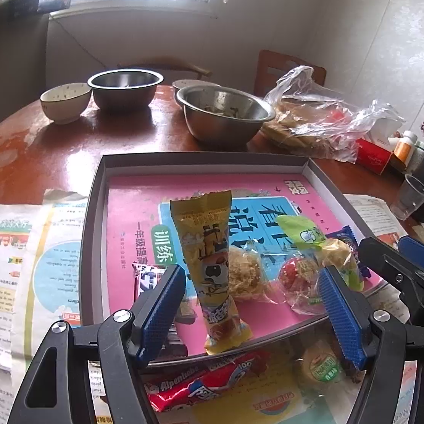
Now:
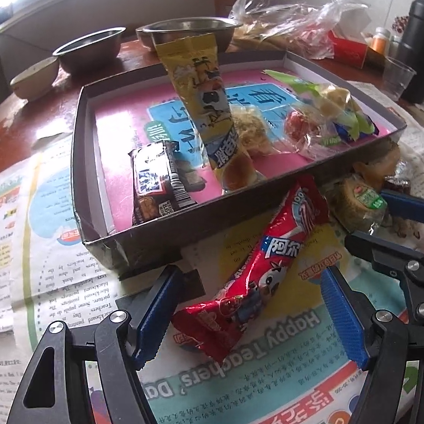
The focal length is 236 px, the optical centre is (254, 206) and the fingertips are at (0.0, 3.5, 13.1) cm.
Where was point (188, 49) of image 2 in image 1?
[202, 208]
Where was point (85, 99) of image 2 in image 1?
[102, 169]
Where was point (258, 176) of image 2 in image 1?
[241, 329]
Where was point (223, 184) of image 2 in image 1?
[209, 333]
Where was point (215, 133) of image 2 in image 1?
[210, 301]
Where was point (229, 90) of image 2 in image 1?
[241, 201]
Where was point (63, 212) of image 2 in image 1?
[66, 291]
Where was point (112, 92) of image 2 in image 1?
[129, 168]
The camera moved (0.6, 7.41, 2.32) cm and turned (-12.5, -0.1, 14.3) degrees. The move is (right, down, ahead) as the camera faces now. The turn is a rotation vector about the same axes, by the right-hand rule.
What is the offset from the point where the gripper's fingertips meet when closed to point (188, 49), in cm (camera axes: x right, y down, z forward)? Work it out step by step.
Match in image 1: (202, 208)
Lens distortion: too large to triangulate
Estimated depth ≈ 11.3 cm
Right of the camera ≈ -3.9 cm
Down from the camera ≈ -9.4 cm
From the fingertips = (right, down, depth) − fingertips = (-3.9, -9.4, 11.3) − (0.0, 3.5, 13.1) = (-3.9, -12.9, -1.8) cm
Between the fingers? no
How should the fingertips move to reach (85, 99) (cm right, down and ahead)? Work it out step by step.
Match in image 1: (102, 169)
Lens distortion: too large to triangulate
Estimated depth ≈ 19.5 cm
Right of the camera ≈ -19.1 cm
Down from the camera ≈ -12.2 cm
From the fingertips = (right, down, depth) − fingertips = (-19.1, -12.2, 19.5) − (0.0, 3.5, 13.1) = (-19.1, -15.7, 6.4) cm
Between the fingers? no
